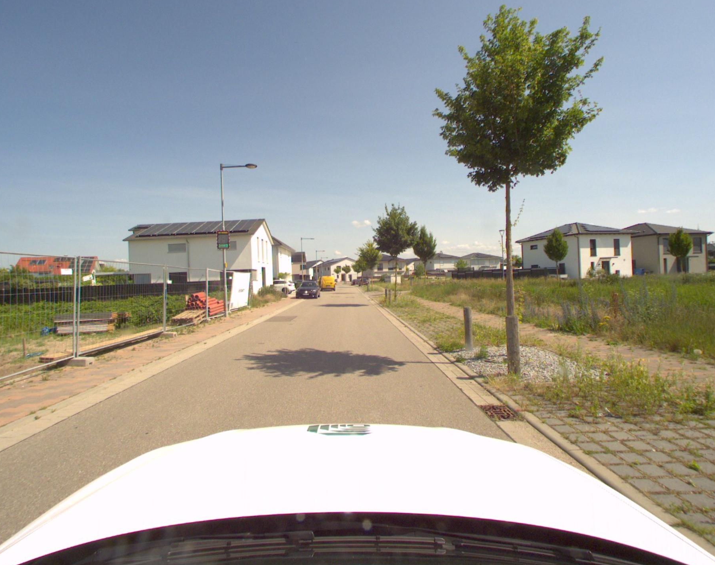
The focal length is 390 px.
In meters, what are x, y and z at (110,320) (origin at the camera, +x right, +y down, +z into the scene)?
(-15.64, 2.38, 23.39)

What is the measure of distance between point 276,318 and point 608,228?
54.2 m

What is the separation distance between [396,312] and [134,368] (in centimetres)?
1175

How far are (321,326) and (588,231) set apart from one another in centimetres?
5128

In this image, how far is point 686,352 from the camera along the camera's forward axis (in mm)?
6526

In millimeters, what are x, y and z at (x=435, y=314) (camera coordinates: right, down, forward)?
(2989, 1209, 15253)

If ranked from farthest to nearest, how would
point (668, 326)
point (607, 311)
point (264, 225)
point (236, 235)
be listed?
point (264, 225)
point (236, 235)
point (607, 311)
point (668, 326)

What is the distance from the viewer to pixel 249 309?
65.5 ft

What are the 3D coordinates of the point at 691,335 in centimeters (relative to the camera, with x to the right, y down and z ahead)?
(551, 86, 678)

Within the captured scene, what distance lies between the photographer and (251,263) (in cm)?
3303

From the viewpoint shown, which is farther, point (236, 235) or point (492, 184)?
point (236, 235)

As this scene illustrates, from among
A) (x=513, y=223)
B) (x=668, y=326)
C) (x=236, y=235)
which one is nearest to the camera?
(x=513, y=223)

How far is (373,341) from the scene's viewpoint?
9568 millimetres

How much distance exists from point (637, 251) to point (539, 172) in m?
66.5

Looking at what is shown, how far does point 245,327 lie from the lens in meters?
12.6

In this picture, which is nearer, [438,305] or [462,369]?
[462,369]

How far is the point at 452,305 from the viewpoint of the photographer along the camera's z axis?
743 inches

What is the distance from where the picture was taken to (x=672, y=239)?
153 feet

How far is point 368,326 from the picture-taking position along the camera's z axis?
12506 mm

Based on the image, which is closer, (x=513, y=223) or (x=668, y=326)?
(x=513, y=223)

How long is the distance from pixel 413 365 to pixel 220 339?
18.4ft

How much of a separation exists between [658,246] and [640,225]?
26.5 ft

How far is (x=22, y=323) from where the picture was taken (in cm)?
2389
